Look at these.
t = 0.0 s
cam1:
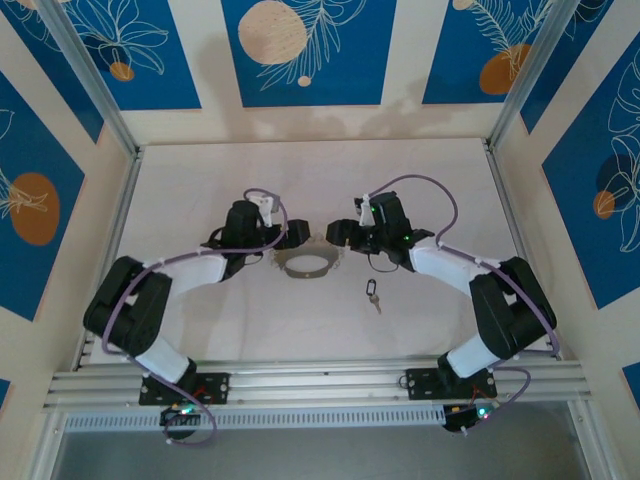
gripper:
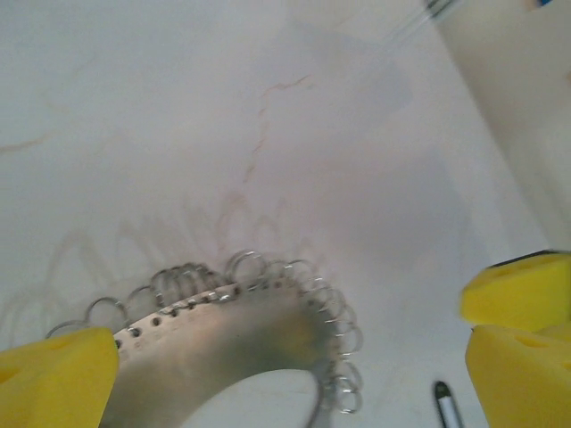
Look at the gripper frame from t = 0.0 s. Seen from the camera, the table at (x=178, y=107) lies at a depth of 23.0 centimetres.
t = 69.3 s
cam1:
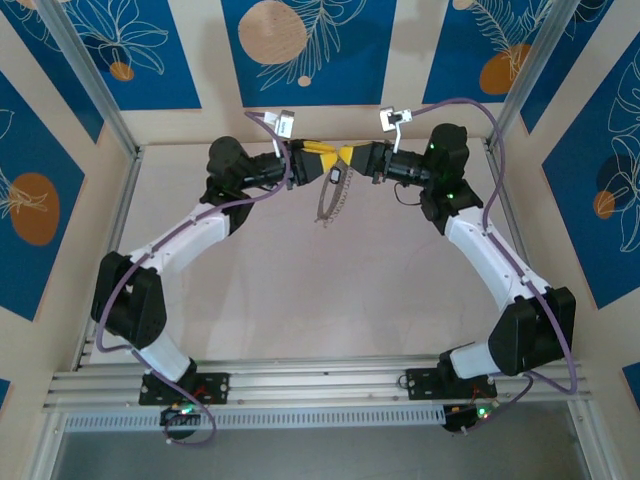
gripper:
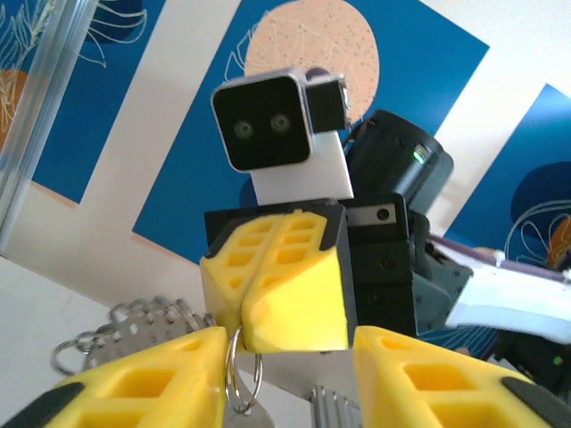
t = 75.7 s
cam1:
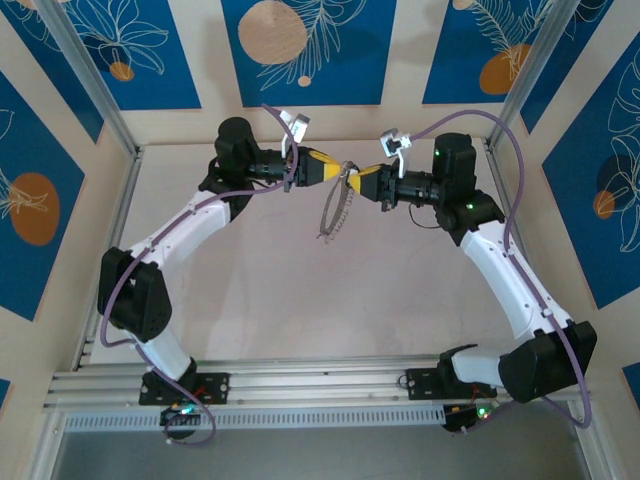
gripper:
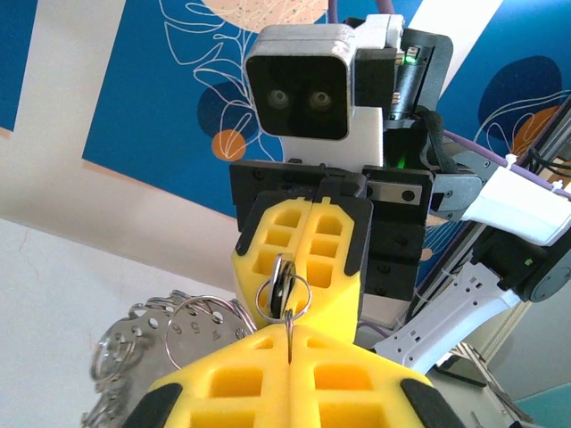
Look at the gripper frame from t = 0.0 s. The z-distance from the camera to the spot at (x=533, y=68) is 58.2 centimetres.
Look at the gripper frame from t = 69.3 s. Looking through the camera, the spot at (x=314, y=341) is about 10.7 centimetres away.
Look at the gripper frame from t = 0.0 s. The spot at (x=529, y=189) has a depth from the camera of 61.1 centimetres.
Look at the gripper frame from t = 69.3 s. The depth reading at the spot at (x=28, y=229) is 68.7 centimetres.
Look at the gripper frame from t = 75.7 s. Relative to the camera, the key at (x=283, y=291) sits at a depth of 12.0 centimetres.
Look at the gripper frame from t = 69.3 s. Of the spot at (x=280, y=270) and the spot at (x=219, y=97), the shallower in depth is the spot at (x=280, y=270).
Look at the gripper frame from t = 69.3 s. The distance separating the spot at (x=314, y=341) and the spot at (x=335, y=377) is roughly 74.0 centimetres.
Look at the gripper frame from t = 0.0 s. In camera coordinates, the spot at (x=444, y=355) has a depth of 29.6 centimetres.
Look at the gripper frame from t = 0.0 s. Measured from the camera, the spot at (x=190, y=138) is 22.7 centimetres away.
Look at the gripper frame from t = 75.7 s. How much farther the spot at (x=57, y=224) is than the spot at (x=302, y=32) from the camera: 53.8 centimetres.
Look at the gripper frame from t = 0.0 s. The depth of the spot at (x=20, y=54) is 18.3 centimetres.
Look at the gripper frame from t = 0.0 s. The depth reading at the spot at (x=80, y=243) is 16.7 centimetres.
